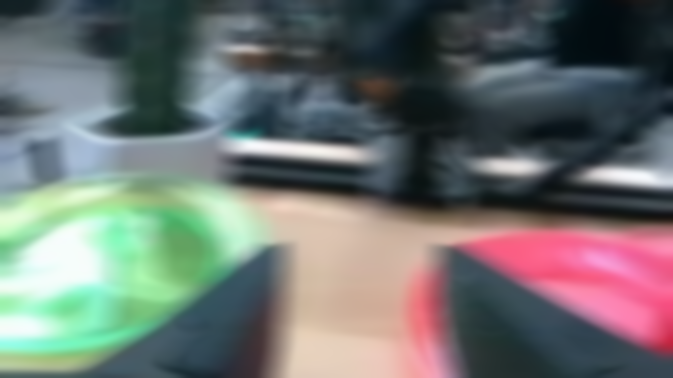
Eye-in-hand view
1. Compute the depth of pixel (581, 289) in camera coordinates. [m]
approximately 0.265 m
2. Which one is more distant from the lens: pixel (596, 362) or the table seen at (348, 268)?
the table seen at (348, 268)
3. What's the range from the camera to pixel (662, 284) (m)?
approximately 0.250 m
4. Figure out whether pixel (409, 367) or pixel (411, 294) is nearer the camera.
pixel (409, 367)
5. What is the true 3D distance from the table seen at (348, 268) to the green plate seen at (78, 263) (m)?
approximately 0.141 m
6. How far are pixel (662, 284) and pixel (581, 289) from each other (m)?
approximately 0.034 m
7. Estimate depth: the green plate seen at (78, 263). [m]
approximately 0.273 m
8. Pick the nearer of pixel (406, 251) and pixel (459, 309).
pixel (459, 309)
